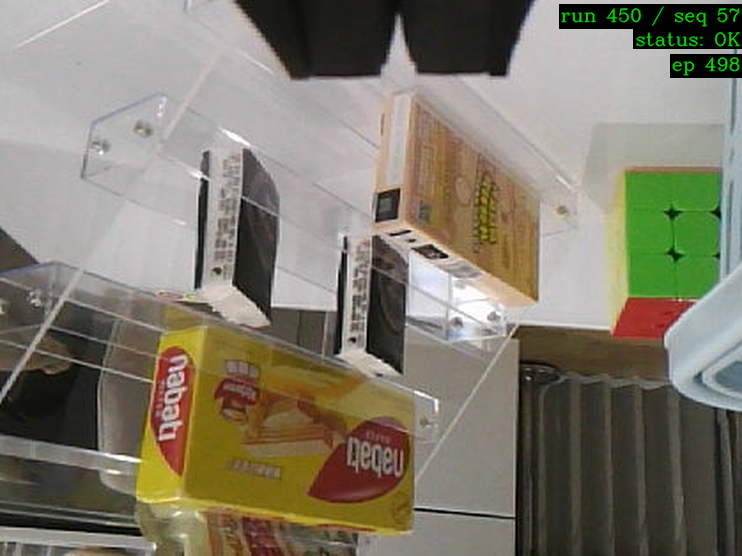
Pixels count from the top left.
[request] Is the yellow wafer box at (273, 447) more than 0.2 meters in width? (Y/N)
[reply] N
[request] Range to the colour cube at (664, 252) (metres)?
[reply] It's roughly 0.553 meters from the lens.
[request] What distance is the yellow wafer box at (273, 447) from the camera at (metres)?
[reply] Approximately 0.485 meters.
